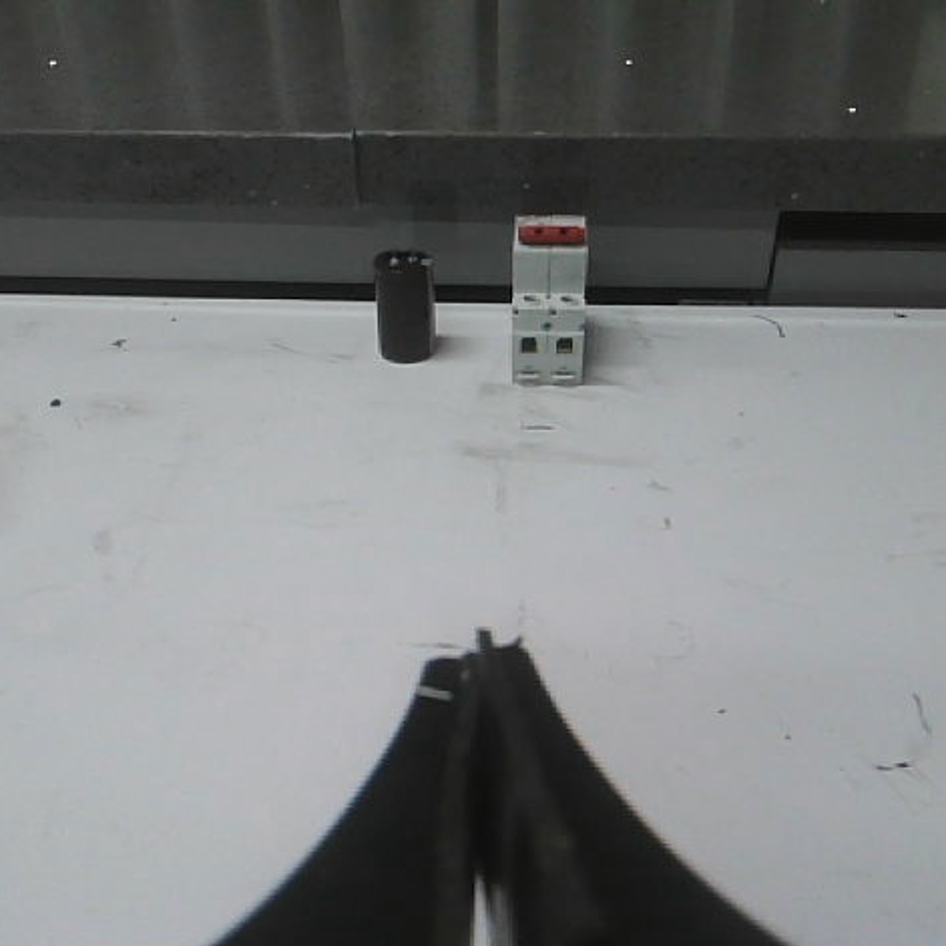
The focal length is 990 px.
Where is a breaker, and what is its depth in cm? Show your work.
Location: (547, 280)
Edge pixels: (550, 215), (550, 382)
Span in pixels = 382 − 215 = 167 px
Real span ≈ 8.0 cm
Distance = focal length × real span ÷ span in pixels = 990 × 8.0 ÷ 167 = 47.4 cm
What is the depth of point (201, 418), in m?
0.471
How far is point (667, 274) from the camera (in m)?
0.565
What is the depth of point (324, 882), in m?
0.070
